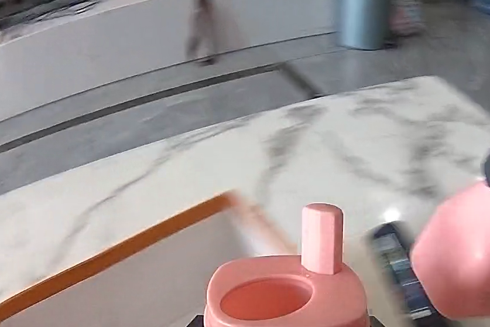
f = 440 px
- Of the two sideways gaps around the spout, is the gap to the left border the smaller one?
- No.
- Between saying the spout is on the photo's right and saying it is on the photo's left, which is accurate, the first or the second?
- The first.
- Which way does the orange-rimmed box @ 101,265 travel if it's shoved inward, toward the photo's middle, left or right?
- Right.
